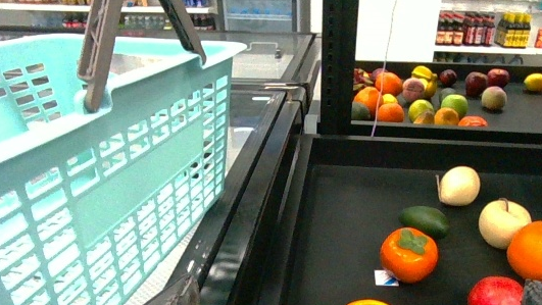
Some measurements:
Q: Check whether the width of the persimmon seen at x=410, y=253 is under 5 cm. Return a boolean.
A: False
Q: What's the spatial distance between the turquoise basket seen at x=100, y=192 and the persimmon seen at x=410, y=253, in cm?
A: 42.9 cm or so.
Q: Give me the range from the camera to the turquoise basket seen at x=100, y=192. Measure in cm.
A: The depth is 28.8 cm.
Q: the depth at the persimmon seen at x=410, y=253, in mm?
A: The camera is 597 mm from the persimmon seen at x=410, y=253.
